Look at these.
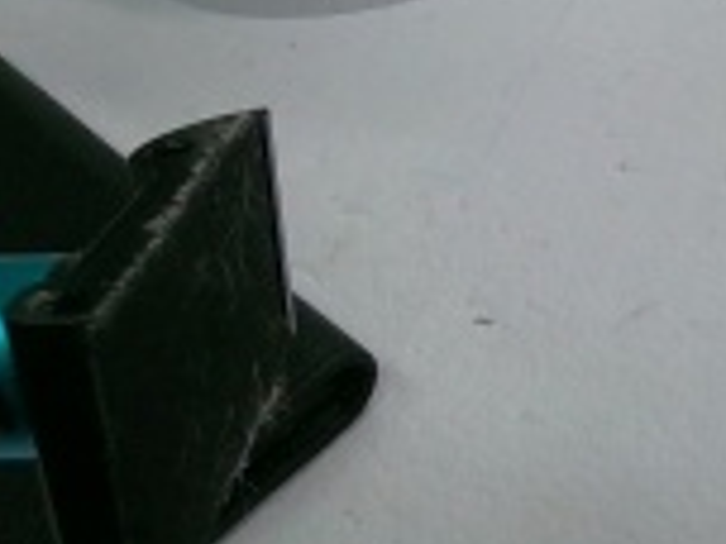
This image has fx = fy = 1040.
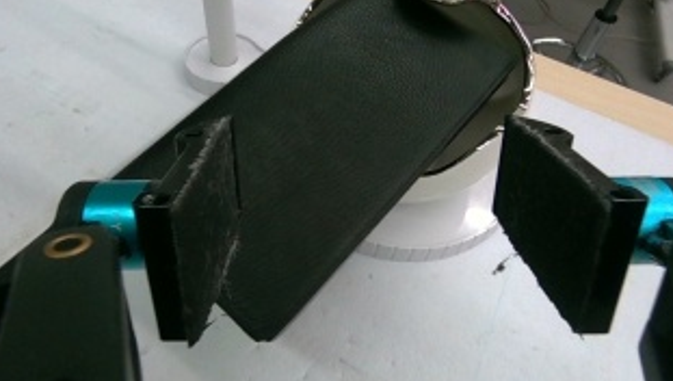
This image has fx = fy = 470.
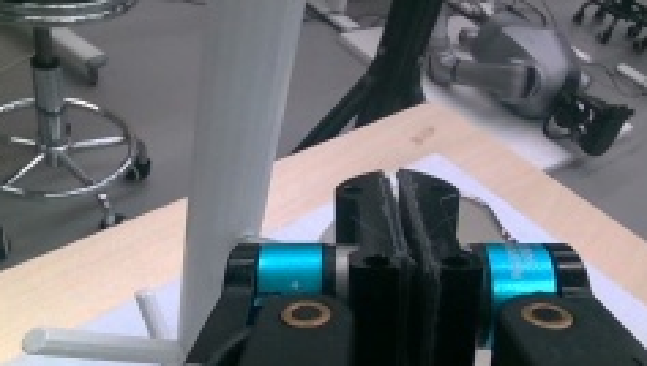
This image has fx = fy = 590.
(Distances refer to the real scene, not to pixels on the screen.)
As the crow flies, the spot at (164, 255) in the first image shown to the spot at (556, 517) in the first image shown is 4.6 in.
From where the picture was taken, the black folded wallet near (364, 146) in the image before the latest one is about 8.2 in away.
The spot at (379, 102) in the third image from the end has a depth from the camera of 10.6 in.
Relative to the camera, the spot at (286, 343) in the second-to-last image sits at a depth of 9.6 in.
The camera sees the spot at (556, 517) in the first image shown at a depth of 7.2 in.
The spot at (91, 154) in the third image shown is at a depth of 54.5 in.
